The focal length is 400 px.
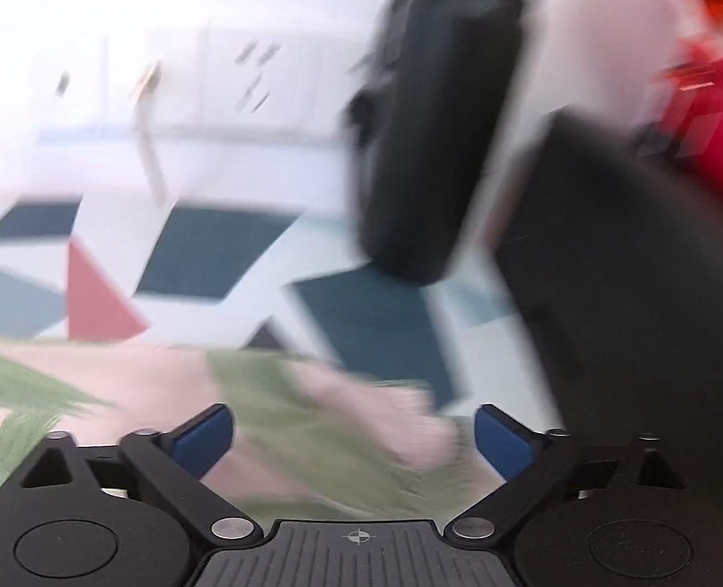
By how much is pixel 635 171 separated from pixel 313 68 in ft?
0.755

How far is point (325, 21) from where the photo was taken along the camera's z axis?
0.250 metres

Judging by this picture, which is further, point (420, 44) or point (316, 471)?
point (420, 44)

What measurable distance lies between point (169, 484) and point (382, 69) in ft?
0.811

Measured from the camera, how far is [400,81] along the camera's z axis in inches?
8.67

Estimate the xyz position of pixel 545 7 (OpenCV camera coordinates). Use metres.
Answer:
(0.143, -0.224, 0.239)

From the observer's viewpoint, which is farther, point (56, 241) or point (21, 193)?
point (21, 193)

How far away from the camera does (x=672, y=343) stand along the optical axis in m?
0.157

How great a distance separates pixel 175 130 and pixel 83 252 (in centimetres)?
12.6

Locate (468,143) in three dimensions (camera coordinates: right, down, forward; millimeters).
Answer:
(65, -91, 232)

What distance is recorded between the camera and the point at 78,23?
0.702ft

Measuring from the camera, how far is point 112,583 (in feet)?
0.122

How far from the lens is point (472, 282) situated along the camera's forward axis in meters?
0.293

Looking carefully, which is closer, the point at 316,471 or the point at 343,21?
the point at 316,471

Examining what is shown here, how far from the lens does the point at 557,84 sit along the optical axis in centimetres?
27.8

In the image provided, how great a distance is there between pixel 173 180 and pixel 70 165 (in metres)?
0.109

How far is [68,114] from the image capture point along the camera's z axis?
10.40 inches

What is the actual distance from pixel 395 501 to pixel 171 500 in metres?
0.112

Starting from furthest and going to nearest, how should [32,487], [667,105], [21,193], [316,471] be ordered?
[21,193], [667,105], [316,471], [32,487]

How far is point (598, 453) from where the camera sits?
7.5cm

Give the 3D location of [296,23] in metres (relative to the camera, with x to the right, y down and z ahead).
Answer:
(-0.045, -0.197, 0.248)

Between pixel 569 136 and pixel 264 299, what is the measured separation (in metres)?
0.233

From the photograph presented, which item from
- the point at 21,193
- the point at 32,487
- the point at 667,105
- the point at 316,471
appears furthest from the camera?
the point at 21,193
